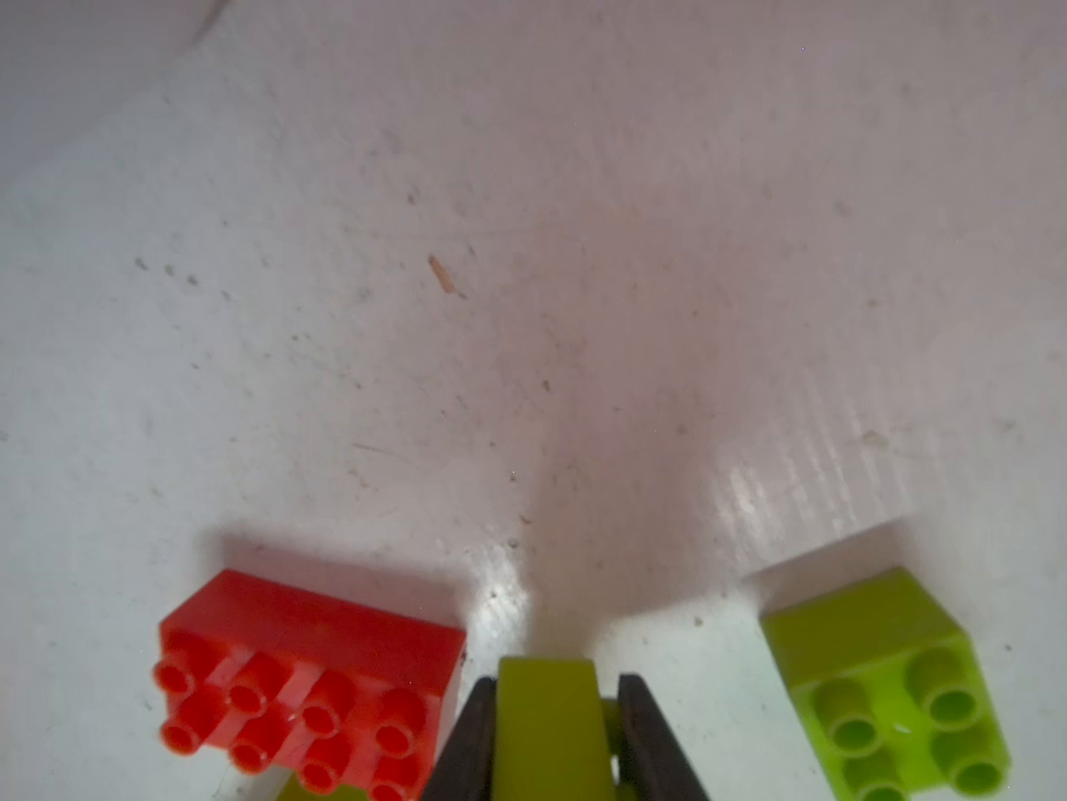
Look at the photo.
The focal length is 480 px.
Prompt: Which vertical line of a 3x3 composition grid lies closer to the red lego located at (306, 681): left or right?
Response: Left

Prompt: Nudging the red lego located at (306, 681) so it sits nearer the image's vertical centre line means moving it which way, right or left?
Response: Right

